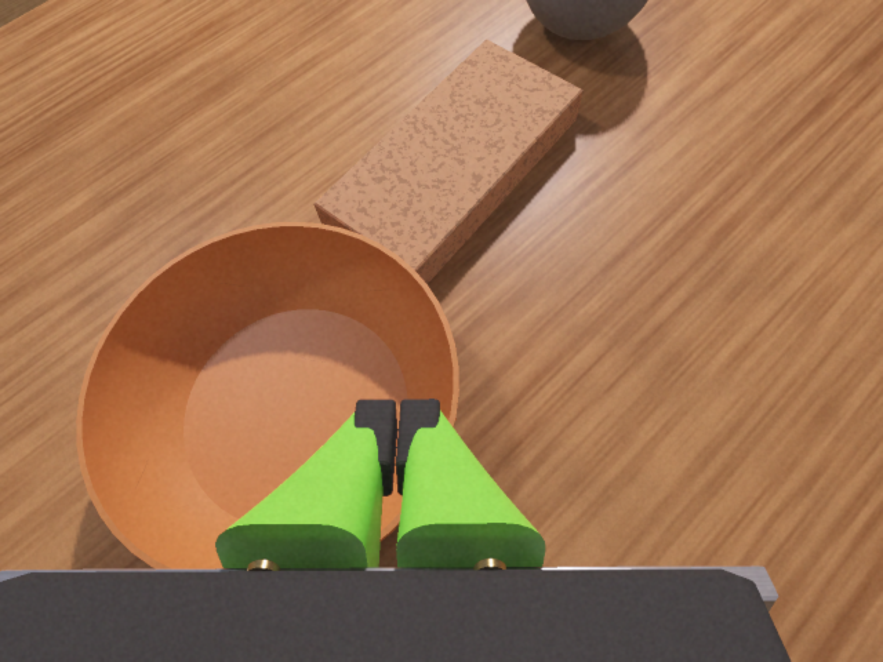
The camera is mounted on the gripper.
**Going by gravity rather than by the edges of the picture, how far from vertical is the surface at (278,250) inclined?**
18°

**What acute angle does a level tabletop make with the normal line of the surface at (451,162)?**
90°

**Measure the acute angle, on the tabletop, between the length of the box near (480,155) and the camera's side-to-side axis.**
51°

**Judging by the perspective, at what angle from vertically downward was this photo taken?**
24°

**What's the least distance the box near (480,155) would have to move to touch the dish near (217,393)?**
0.3 inches

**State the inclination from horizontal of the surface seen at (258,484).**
0°

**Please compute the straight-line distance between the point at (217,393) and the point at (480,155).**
5.8 inches

